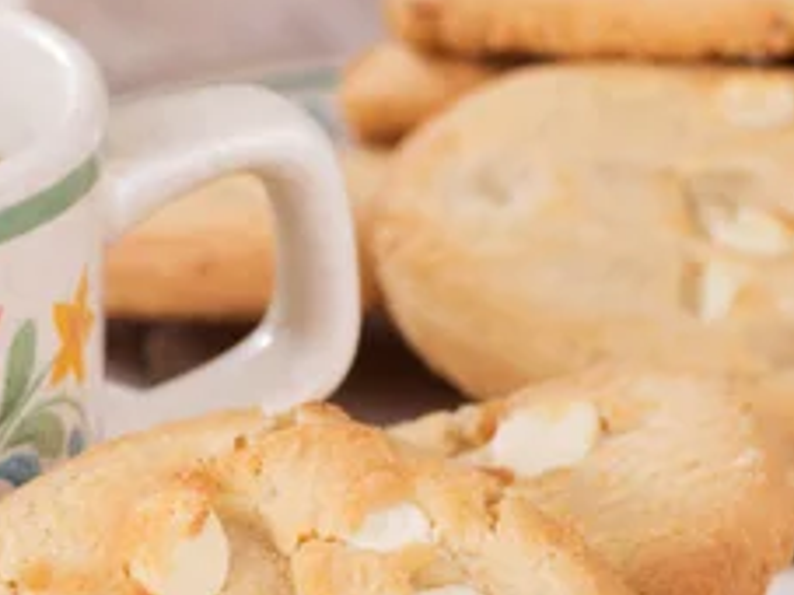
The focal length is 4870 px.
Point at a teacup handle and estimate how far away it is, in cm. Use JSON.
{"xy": [302, 243], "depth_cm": 50.9}
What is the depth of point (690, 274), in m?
0.548
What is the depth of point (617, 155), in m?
0.558
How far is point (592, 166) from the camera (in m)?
0.557
